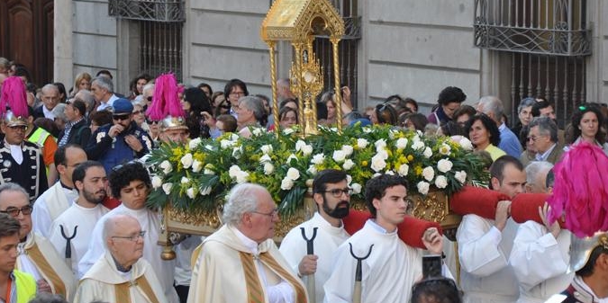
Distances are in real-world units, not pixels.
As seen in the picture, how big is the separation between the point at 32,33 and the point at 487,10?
12.5 metres

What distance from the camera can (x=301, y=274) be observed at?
8771 millimetres

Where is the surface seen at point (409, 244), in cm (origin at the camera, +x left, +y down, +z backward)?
(-58, 51, -845)

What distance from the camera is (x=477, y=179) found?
9706 millimetres

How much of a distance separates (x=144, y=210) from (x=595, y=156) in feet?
12.6

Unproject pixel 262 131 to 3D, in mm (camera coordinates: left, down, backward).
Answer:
(275, -131, -10230)

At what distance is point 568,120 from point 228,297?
787cm

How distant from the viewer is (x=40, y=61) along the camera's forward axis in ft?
87.8

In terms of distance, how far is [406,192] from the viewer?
885 cm

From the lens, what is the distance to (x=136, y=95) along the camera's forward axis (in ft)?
60.5

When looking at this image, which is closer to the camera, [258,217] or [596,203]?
[596,203]

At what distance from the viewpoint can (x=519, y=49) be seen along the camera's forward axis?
15849 millimetres

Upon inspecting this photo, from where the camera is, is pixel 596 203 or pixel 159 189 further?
pixel 159 189

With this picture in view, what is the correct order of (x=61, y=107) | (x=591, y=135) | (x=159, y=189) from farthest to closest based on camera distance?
1. (x=61, y=107)
2. (x=591, y=135)
3. (x=159, y=189)

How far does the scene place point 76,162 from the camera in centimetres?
1094

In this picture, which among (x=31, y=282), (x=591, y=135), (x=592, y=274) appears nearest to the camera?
(x=592, y=274)

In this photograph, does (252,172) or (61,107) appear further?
(61,107)

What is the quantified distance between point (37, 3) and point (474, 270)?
1916cm

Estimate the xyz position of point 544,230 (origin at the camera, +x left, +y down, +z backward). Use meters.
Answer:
(-1.33, 0.44, -8.52)

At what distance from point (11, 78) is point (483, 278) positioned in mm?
6294

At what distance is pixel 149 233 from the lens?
32.6 feet

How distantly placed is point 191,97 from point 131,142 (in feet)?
7.91

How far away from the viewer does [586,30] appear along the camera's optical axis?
49.7ft
